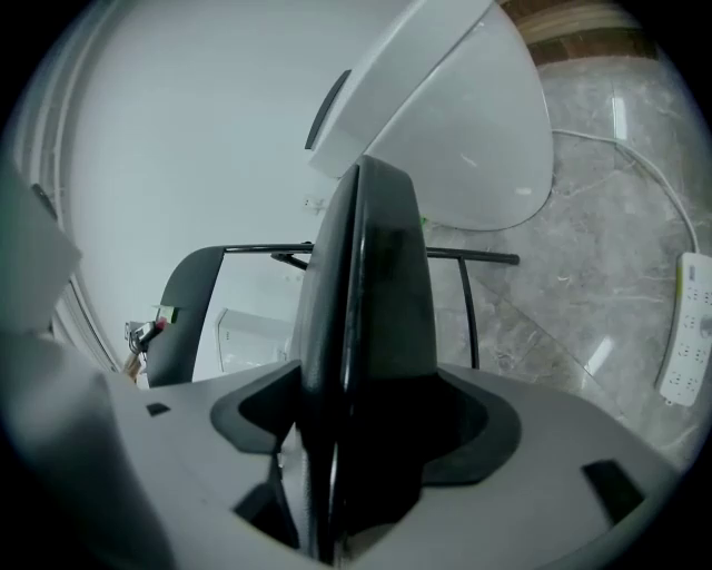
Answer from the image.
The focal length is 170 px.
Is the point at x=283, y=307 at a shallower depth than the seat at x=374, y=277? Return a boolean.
false
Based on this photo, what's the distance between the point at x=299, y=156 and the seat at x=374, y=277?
approx 0.841 meters
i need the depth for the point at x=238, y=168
The point at x=238, y=168 sits about 0.597 meters away.
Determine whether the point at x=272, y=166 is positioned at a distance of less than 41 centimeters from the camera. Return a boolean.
false
